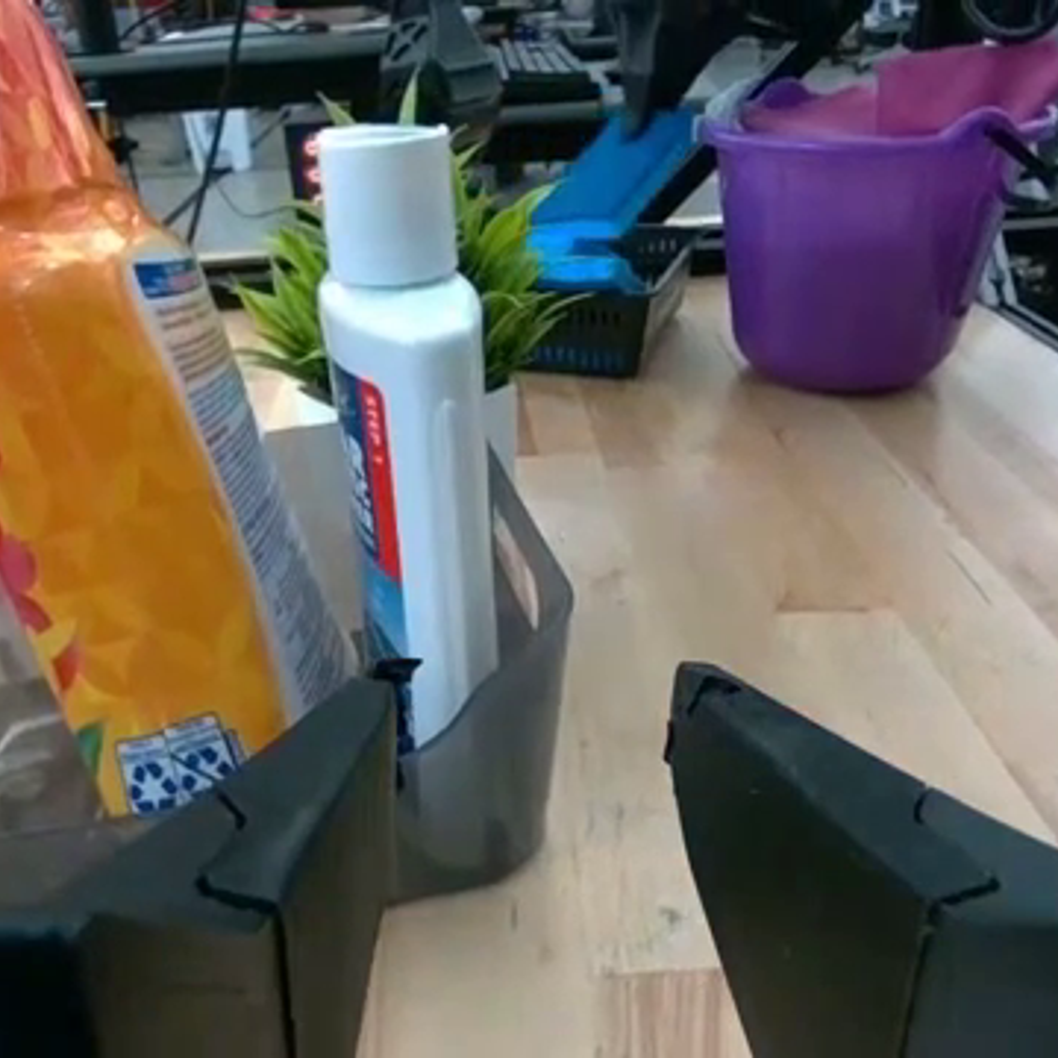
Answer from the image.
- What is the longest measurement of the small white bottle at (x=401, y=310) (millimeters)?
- About 136 millimeters.
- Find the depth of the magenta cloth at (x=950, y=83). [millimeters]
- About 458 millimeters.
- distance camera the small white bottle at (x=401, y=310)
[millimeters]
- About 186 millimeters.
